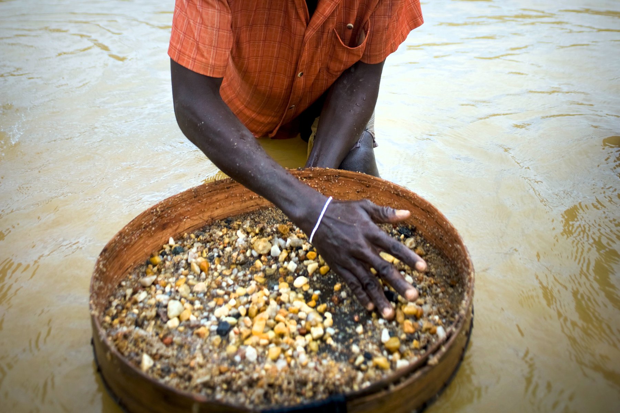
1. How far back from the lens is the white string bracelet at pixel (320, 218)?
roughly 73.6 cm
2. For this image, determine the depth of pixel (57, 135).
roughly 132.0 cm
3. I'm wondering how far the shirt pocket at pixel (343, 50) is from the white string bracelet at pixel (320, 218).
roughly 35.6 cm
